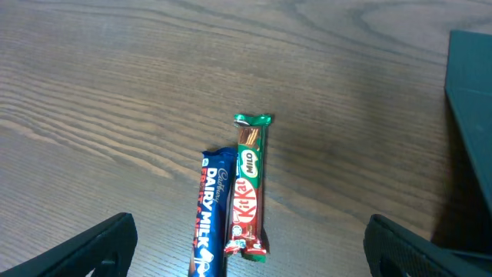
<question>If you want to line up with the blue-wrapped chocolate bar located at <219, 160>, is it a left or a right move?</question>
<answer>left</answer>
<question>Ignoring left-right and up-down, how far ahead of the fingers along the gripper's pointing direction is the blue-wrapped chocolate bar located at <219, 160>? (in millimetres) Number only.</question>
<answer>144</answer>
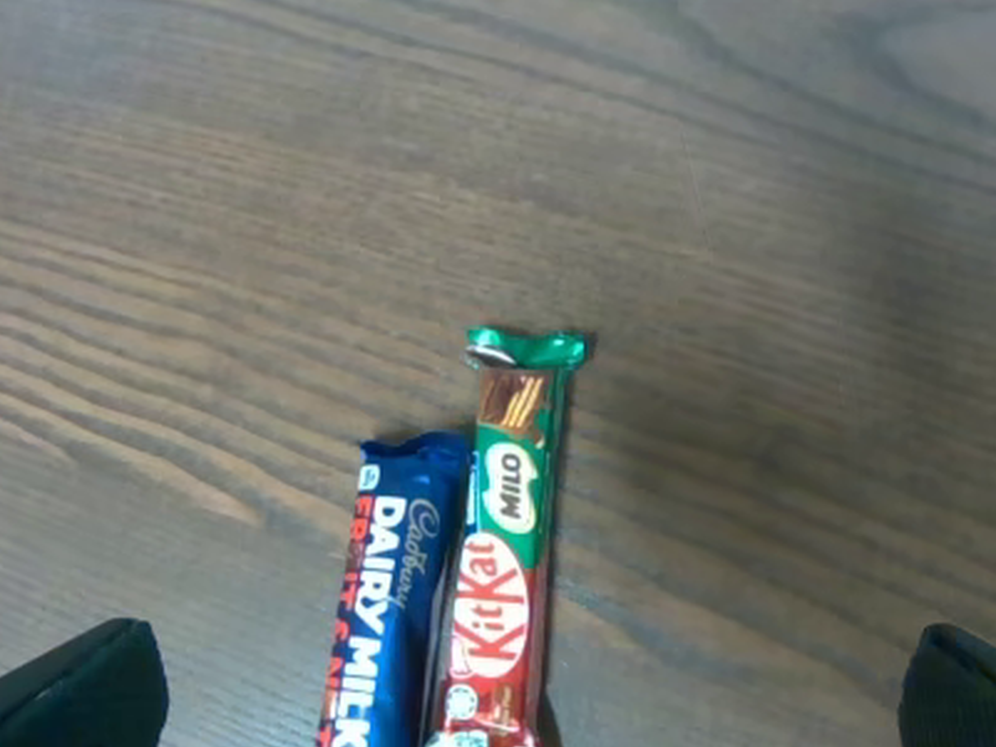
<question>If you want to line up with the blue-wrapped chocolate bar located at <416, 470>, is it a left or a right move?</question>
<answer>left</answer>
<question>Ignoring left-right and up-down, how far ahead of the fingers along the gripper's pointing direction is the blue-wrapped chocolate bar located at <416, 470>? (in millimetres) Number only.</question>
<answer>143</answer>
